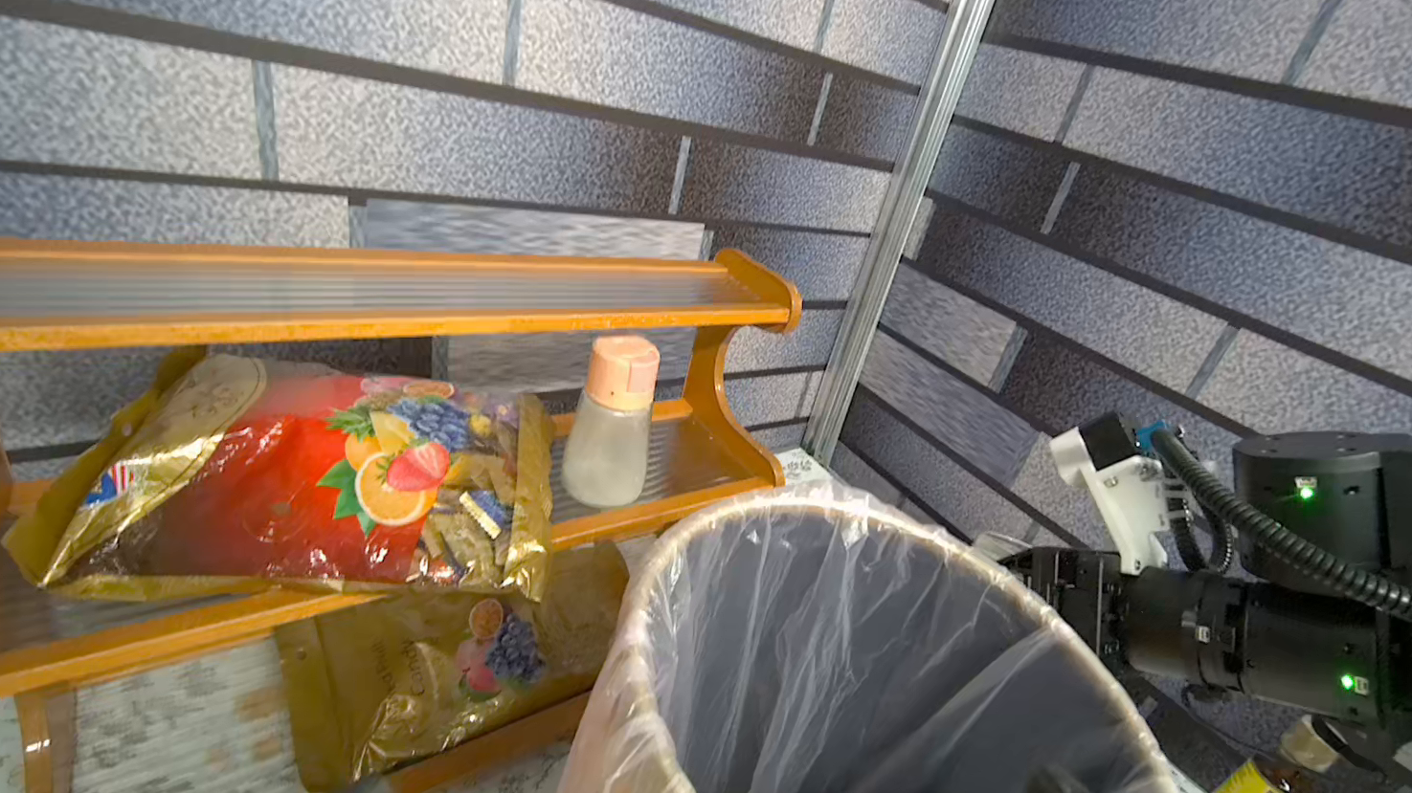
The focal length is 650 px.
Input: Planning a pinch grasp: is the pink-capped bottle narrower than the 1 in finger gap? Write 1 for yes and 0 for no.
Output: 0
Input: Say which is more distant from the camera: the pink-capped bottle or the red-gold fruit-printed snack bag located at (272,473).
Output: the pink-capped bottle
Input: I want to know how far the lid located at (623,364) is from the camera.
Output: approx. 17.2 in
